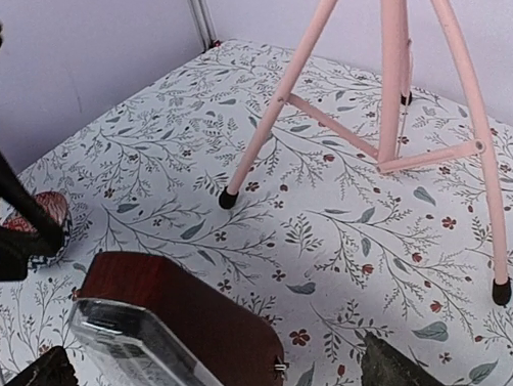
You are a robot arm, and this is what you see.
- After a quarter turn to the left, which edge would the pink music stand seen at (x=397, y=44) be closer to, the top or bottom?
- top
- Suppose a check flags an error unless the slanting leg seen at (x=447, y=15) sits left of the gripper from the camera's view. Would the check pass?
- no
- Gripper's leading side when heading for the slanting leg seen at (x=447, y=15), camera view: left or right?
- right
